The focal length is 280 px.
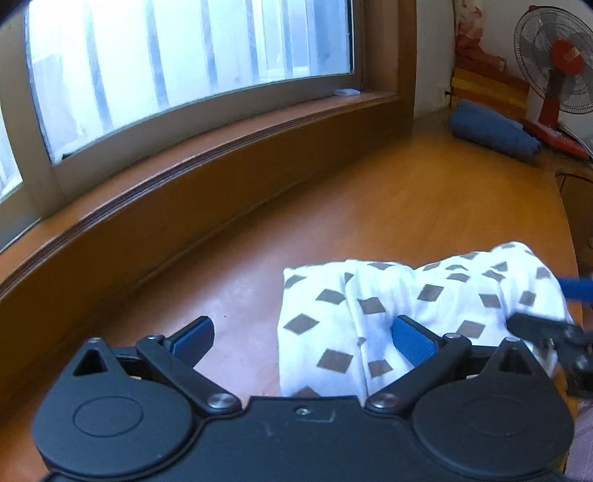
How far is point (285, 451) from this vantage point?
0.142ft

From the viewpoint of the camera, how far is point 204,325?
0.120m

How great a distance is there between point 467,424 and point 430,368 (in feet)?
0.089

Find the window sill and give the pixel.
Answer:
[207,148]

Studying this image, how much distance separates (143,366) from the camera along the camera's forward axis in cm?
7.8

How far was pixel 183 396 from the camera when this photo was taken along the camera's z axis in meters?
0.059

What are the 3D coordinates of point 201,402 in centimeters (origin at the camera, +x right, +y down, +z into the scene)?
(-2.4, 3.6, 5.6)

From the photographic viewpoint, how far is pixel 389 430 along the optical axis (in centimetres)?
4.8

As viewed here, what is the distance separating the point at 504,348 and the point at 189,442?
0.319 ft

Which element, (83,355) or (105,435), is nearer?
(105,435)

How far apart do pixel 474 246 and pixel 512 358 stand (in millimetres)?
243

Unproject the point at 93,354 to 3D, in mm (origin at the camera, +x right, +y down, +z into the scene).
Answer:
(-74, 36, 70)

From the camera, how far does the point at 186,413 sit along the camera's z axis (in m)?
0.049

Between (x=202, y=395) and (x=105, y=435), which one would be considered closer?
(x=105, y=435)

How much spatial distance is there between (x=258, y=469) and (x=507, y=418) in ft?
0.183

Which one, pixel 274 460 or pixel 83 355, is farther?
pixel 83 355

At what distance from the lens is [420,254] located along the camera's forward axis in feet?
0.893

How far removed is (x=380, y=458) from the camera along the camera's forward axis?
4.1cm
